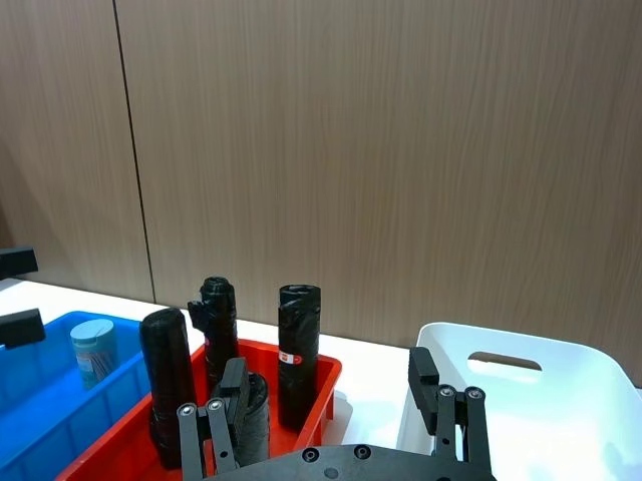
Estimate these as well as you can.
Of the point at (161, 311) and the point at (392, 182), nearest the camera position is the point at (161, 311).
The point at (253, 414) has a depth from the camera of 0.252 m.
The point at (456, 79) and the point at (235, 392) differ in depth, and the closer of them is the point at (235, 392).
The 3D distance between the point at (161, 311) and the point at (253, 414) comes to 0.166 m.
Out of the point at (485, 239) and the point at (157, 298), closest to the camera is the point at (485, 239).
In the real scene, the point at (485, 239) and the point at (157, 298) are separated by 0.572 m, point to point.
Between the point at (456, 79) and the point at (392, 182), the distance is 0.150 m.
